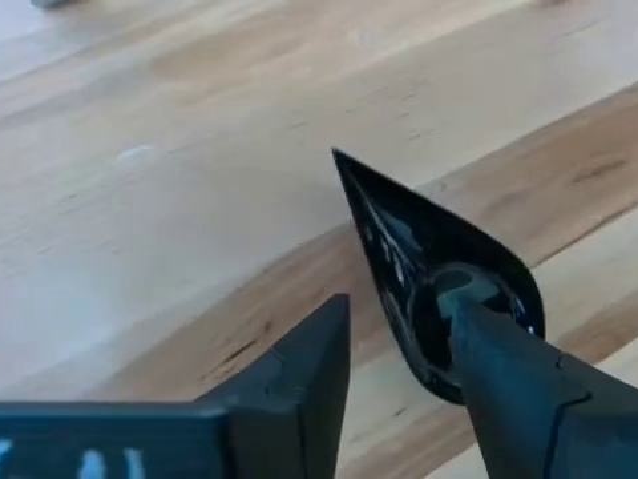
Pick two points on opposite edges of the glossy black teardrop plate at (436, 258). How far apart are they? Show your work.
Actual size ≈ 3.5 cm
Edges: (376, 287), (487, 235)
Apparent size = sqrt((487 - 376)^2 + (287 - 235)^2) = 123 px
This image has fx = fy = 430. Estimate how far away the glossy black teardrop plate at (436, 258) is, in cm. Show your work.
Distance = focal length * actual size / apparent size = 430 * 3.5 / 123 = 12.2 cm
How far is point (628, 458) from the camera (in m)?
0.047
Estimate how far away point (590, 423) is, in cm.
5.3
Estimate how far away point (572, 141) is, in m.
0.159
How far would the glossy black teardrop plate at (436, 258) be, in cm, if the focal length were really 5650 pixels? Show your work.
Distance = focal length * actual size / apparent size = 5650 * 3.5 / 123 = 160.8 cm
